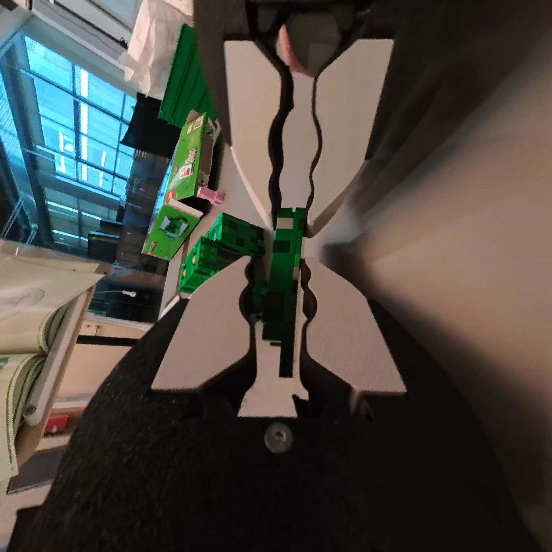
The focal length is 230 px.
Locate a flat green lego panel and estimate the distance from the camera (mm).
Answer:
[284, 268], 127 mm

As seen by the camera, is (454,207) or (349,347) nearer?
(349,347)

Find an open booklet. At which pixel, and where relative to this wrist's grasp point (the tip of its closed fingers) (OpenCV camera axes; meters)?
[29,299], offset (-0.399, 0.047, 0.231)

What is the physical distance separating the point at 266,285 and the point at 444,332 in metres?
0.144

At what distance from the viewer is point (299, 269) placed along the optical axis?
0.128 metres

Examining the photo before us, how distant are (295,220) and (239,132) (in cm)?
5.4

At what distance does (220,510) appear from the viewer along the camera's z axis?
1.58 inches

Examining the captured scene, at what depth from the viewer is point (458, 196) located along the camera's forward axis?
10.5 centimetres

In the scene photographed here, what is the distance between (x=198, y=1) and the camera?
9.3 cm

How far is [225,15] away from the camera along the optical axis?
0.093 meters

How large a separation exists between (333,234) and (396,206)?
44mm

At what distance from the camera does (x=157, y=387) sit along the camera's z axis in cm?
6.3

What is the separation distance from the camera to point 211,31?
97 mm

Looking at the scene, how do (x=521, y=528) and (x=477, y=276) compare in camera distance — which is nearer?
(x=521, y=528)

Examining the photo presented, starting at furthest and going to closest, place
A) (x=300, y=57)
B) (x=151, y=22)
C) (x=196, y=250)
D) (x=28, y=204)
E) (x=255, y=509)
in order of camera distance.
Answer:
(x=28, y=204), (x=151, y=22), (x=196, y=250), (x=300, y=57), (x=255, y=509)

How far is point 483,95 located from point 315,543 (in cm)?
16.9

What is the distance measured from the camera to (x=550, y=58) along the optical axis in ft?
0.296

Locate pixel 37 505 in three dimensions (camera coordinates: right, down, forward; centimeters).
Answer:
(-178.1, 171.9, 173.2)

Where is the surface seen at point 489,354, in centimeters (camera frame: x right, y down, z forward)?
(7.7, 2.9, 8.4)
